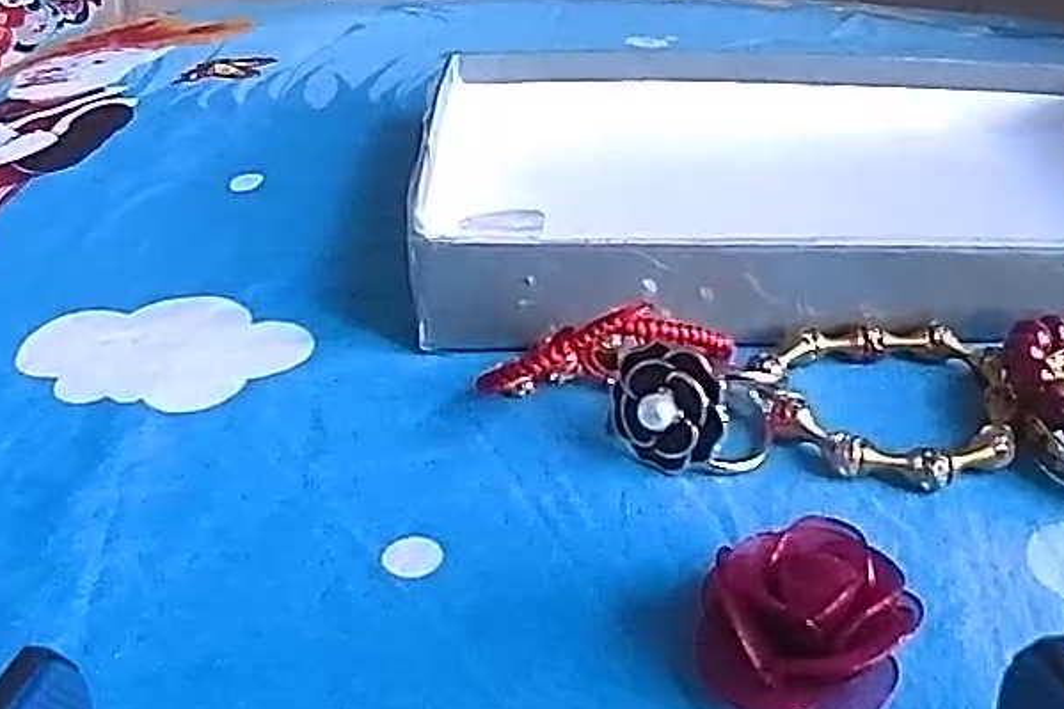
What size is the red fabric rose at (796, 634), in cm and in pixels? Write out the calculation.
Real size ≈ 3.8 cm
Opposite edges: (734, 708), (871, 546)
Apparent size = √((871 - 734)² + (708 - 546)²) = 212 px
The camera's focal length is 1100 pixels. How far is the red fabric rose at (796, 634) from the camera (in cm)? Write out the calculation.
Depth = focal length · real size / apparent size = 1100 · 3.8 / 212 = 19.7 cm
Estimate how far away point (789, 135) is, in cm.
41.4
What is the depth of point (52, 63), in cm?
52.8
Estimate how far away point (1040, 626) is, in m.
0.203
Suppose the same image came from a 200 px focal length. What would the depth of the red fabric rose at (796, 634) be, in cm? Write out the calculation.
Depth = focal length · real size / apparent size = 200 · 3.8 / 212 = 3.6 cm
